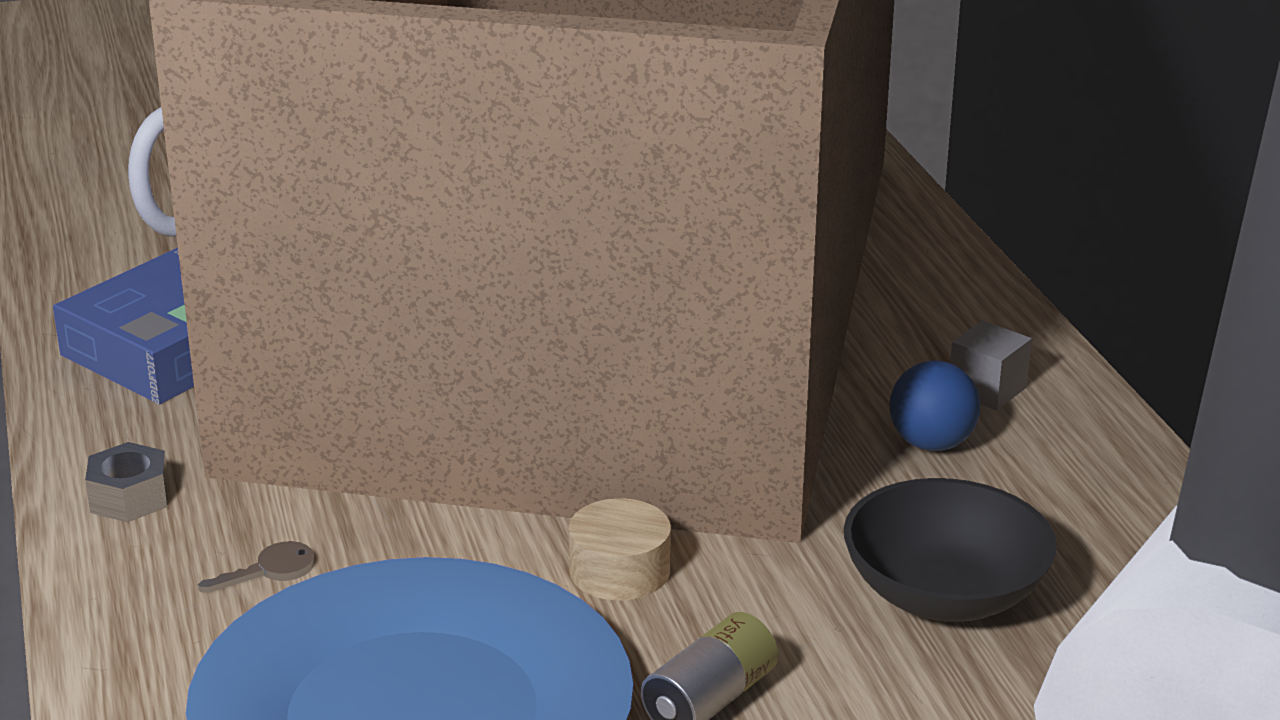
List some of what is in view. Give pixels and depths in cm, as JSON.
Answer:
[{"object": "cube", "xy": [993, 362], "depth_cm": 98.4}, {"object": "battery", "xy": [711, 670], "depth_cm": 79.3}]

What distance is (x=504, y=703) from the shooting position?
80.7 centimetres

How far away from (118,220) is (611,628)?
459mm

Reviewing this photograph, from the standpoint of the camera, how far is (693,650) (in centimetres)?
80.0

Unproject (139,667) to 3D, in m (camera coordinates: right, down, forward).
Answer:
(-0.191, 0.117, 0.831)

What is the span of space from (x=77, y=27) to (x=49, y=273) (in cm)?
34.1

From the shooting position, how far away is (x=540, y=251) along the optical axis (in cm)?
85.7

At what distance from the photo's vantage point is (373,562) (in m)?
0.87

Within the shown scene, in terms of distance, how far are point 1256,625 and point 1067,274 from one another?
1.08 meters

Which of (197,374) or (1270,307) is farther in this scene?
(197,374)

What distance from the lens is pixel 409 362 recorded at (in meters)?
0.90

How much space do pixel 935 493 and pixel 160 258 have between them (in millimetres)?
405

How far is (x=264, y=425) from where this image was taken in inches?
36.40

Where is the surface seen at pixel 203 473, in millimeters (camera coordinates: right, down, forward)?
(-190, 49, 947)

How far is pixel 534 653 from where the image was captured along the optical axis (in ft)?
2.71

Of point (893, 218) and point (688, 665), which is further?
point (893, 218)

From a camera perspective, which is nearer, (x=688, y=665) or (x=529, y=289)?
(x=688, y=665)

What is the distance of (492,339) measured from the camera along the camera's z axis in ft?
2.89
